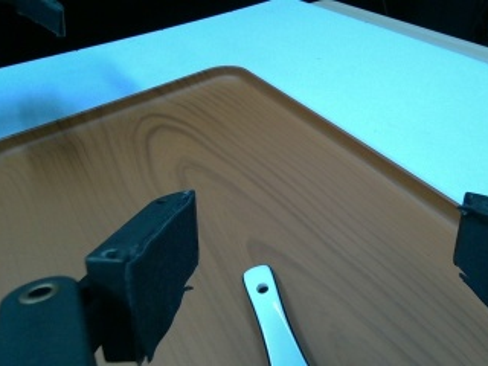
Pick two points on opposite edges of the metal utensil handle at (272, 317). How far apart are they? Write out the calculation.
Real span ≈ 1.3 cm
Opposite edges: (260, 322), (284, 313)
Span in pixels = √((284 − 260)² + (322 − 313)²) = 26 px
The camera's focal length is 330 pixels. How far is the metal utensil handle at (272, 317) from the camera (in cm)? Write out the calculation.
Distance from the camera = focal length × real span / span in pixels = 330 × 1.3 / 26 = 16.5 cm
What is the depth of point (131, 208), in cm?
24.3
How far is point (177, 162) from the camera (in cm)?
27.7
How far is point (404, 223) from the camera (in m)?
0.22
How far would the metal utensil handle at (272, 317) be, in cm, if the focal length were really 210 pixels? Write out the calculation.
Distance from the camera = focal length × real span / span in pixels = 210 × 1.3 / 26 = 10.5 cm
